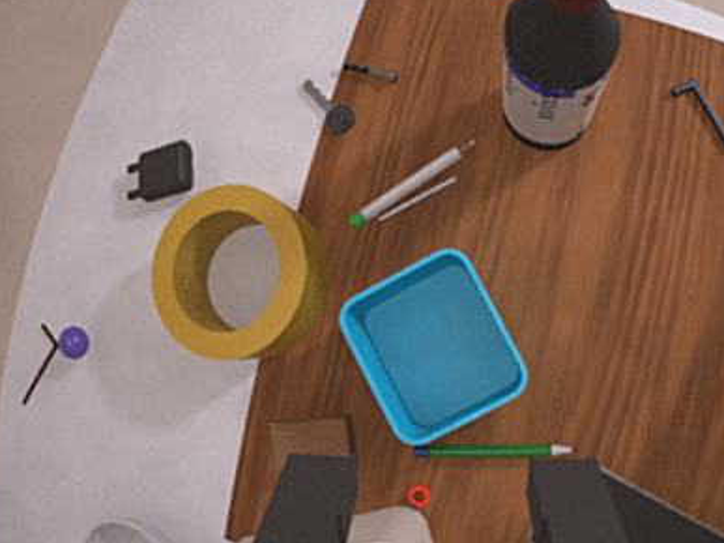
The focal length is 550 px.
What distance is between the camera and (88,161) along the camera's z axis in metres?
0.434

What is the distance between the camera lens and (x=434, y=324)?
0.346 meters

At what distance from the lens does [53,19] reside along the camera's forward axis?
4.830 feet

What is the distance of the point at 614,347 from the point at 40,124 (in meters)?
1.637

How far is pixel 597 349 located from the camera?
1.058ft

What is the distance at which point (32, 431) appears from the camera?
16.54 inches

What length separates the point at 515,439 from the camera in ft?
1.076

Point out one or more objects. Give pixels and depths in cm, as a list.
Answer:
- block [313,437]: 34.0 cm
- bin [433,347]: 34.4 cm
- bottle [558,49]: 22.8 cm
- pen [489,452]: 32.3 cm
- nut [416,500]: 33.3 cm
- pencil [408,184]: 35.5 cm

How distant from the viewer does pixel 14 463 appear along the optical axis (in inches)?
16.68

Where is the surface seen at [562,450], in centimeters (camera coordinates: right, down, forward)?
(12.3, 11.1, 31.4)

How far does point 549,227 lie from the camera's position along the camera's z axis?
0.339 m

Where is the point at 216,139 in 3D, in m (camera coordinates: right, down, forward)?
(-0.112, -0.100, 0.404)
